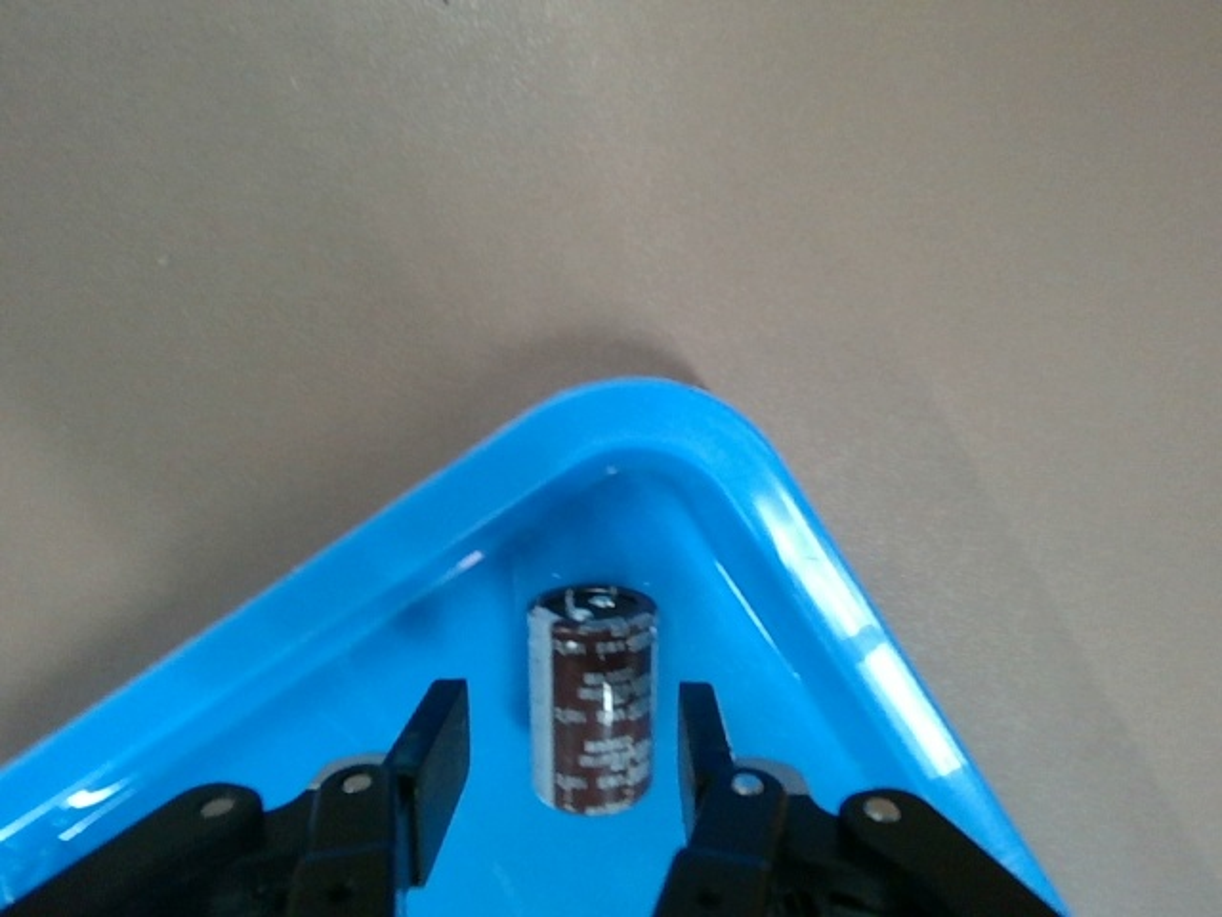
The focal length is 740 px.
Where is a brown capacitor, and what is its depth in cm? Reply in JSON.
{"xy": [596, 698], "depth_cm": 16.1}
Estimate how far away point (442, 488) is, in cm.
15.0
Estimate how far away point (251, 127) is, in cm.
16.9
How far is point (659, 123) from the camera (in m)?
0.170
